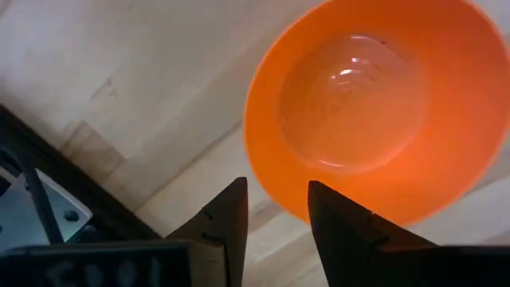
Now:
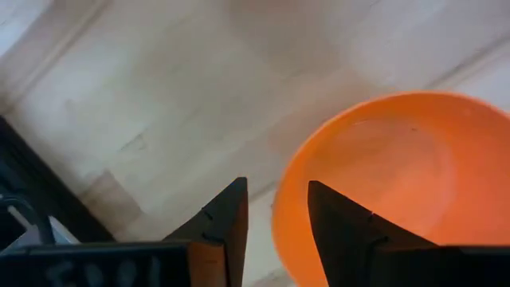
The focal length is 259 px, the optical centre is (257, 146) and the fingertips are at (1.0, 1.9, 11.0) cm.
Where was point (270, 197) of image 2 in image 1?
[240, 134]
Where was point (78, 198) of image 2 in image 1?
[60, 151]
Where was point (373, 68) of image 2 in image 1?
out of view
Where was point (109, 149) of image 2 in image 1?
[80, 98]
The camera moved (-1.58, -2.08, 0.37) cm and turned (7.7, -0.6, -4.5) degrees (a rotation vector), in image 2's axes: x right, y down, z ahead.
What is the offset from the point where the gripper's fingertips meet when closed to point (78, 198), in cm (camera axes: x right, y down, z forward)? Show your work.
In image 1: (60, 151)
Lens distortion: small
Corrected for the turn = (60, 151) rotated by (-7.7, 0.6, 4.5) degrees = (62, 170)
Disparity in y = 170 − 198 = -28 px
Pixels from centre = 170 − 146 = 24 px
Depth = (focal length × move down − pixels from centre × move ahead) / disparity = (259 × (-2.08) − 24 × 0.37) / (-28) = (-538.72 − 8.88) / (-28) = -547.6 / (-28) = 19.6 cm
Right of the camera ≈ -13.7 cm
Down from the camera ≈ 4.0 cm
From the fingertips = (right, down, depth) − fingertips = (-13.7, 4.0, 19.6) − (1.0, 1.9, 11.0) = (-14.7, 2.1, 8.6) cm
Would the fingertips close on that exact spot? no
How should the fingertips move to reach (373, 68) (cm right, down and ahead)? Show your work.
In image 1: out of view, so can't triangulate
Depth ≈ 14.7 cm
Right of the camera = (x − centre x) × depth / focal length = (373 − 257) × 14.7 / 259 = 6.6 cm
Down from the camera = (y − centre y) × depth / focal length = (68 − 146) × 14.7 / 259 = -4.4 cm
From the fingertips = (right, down, depth) − fingertips = (6.6, -4.4, 14.7) − (1.0, 1.9, 11.0) = (5.6, -6.3, 3.7) cm
Would the fingertips close on that exact spot? no
